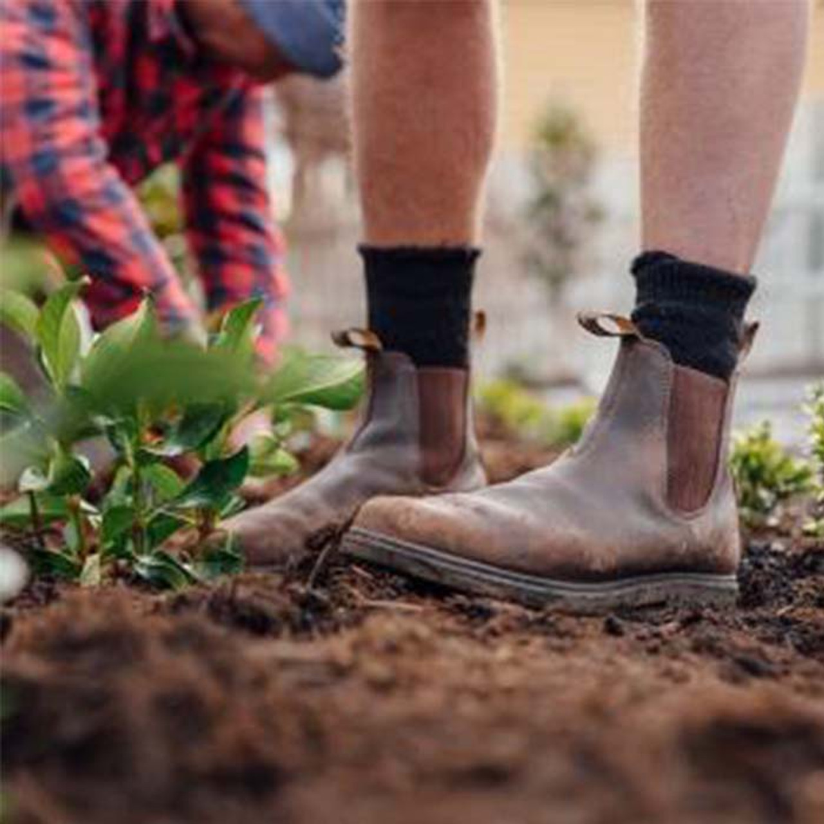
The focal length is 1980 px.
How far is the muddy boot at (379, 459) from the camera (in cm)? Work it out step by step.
Opposite edges: (233, 546), (468, 371)
True size: about 37.0 cm
Size in the image = sqrt((468 - 233)^2 + (546 - 371)^2) = 293 px
Depth = focal length * true size / size in the image = 1980 * 37.0 / 293 = 250.0 cm
